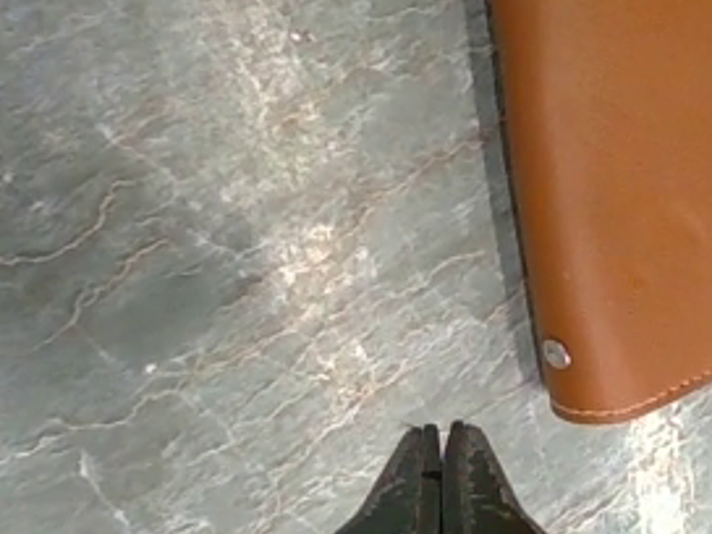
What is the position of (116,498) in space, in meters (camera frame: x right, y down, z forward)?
(-0.042, 0.041, 0.184)

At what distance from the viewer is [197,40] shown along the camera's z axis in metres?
0.165

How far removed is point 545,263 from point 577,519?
0.072 m

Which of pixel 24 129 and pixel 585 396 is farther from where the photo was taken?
pixel 585 396

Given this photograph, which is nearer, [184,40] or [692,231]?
[184,40]

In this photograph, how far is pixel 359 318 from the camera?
0.191 metres

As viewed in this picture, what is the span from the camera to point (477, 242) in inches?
7.71

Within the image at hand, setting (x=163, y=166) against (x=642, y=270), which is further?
(x=642, y=270)

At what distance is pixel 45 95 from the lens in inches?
6.28

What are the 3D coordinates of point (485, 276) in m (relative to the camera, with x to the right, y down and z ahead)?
(0.025, 0.002, 0.199)

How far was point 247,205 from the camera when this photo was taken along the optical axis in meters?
0.176

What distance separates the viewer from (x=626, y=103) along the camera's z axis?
179mm

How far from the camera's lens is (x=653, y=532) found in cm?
23.9

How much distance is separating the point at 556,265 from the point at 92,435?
0.287 ft

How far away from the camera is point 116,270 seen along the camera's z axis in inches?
6.75

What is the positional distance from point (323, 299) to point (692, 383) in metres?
0.078

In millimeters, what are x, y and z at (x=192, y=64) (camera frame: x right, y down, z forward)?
(-25, -32, 166)

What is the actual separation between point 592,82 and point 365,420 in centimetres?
7.6

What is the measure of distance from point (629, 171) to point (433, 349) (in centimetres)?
5.0

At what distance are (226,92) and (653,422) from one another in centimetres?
12.4

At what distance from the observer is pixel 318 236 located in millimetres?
183
